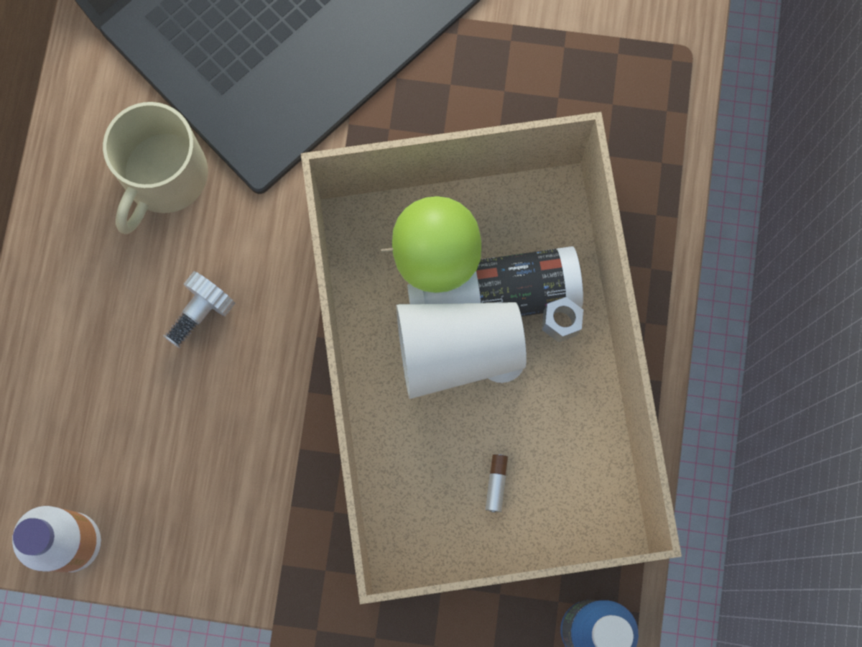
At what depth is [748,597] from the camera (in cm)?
181.5

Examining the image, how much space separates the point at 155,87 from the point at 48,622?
1.052m

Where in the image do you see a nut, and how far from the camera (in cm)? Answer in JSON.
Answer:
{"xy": [568, 310], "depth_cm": 115.6}

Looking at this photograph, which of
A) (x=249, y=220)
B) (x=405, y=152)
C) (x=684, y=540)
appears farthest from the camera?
(x=684, y=540)

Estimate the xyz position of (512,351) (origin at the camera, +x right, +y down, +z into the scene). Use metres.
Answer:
(0.069, 0.023, 1.103)

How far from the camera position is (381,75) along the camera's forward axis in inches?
49.16

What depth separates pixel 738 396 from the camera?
6.735ft

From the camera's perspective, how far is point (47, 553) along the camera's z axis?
1.072m

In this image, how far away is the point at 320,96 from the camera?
1245 millimetres

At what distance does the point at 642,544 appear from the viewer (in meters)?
1.165

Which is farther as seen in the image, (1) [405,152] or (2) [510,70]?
(2) [510,70]

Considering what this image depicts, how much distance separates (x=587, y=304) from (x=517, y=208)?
0.112 meters

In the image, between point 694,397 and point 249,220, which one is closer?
point 249,220

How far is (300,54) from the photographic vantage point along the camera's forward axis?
4.112 ft

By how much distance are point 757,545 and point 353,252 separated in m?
0.871

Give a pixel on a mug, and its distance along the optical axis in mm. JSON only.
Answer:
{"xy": [153, 158], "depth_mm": 1241}

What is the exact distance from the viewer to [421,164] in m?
1.174

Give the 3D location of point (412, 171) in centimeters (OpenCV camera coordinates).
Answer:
(-1.7, -13.8, 118.9)

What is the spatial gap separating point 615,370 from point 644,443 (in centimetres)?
10.7
